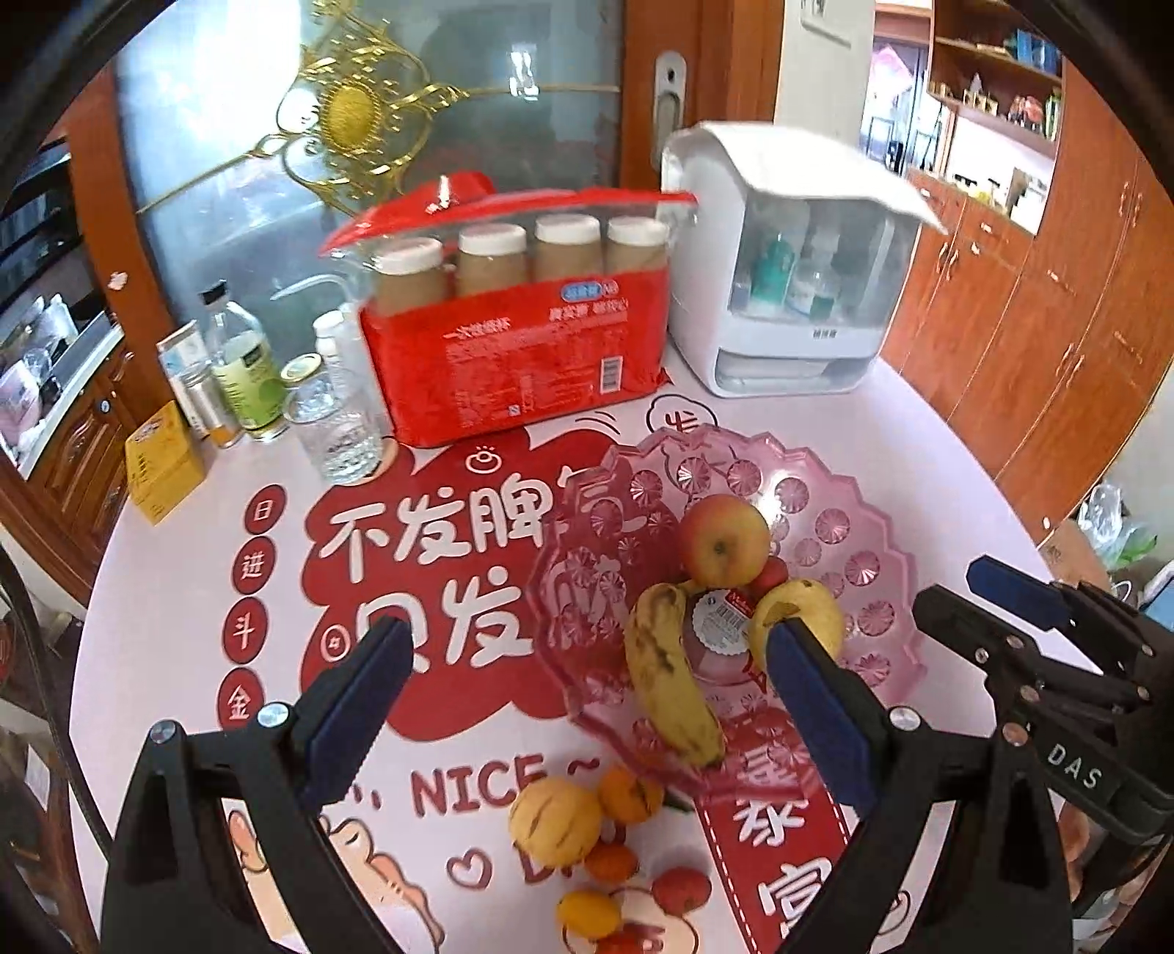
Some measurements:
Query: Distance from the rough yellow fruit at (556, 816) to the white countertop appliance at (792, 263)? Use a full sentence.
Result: Going straight from the white countertop appliance at (792, 263) to the rough yellow fruit at (556, 816) covers 48.7 cm.
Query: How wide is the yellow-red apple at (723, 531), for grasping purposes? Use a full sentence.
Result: The width across the yellow-red apple at (723, 531) works out to 6.3 cm.
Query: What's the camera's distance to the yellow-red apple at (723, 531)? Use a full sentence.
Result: Seen from the camera, the yellow-red apple at (723, 531) lies at a depth of 29.6 cm.
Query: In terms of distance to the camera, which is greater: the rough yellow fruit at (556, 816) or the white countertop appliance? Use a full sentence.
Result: Depth comparison of the rough yellow fruit at (556, 816) and the white countertop appliance: the farther is the white countertop appliance.
